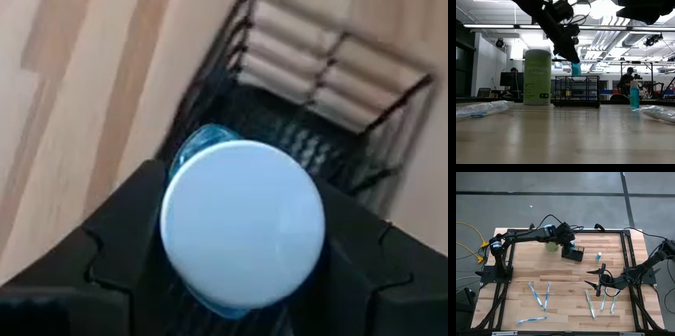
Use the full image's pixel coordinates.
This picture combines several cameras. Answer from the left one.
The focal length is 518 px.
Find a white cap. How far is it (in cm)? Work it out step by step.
Position in the image: (244, 222)
Endpoints: (165, 193), (316, 263)
Size in the image = √((316 − 165)² + (263 − 193)²) = 166 px
Actual size ≈ 2.3 cm
Depth = focal length × actual size / size in the image = 518 × 2.3 / 166 = 7.2 cm
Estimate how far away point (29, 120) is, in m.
0.271
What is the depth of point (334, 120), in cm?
26.5
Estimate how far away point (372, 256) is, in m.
0.065
